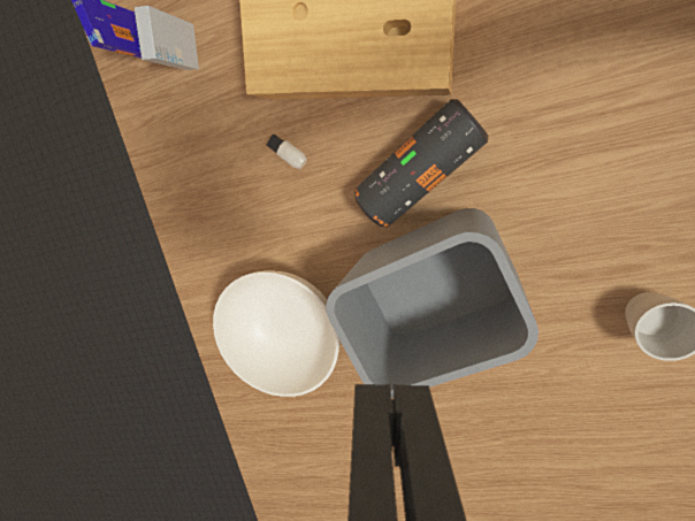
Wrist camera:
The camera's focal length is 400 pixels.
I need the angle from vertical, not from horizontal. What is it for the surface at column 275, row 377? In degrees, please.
24
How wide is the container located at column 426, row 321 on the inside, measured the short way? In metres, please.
0.102
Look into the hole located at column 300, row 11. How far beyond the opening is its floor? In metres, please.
0.005
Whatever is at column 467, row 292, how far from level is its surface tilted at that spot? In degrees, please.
0
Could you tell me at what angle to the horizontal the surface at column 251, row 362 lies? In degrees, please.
65
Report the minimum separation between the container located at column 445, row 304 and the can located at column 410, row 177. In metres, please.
0.019
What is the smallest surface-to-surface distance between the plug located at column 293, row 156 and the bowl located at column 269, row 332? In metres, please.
0.116
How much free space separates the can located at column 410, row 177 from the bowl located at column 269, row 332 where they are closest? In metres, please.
0.100
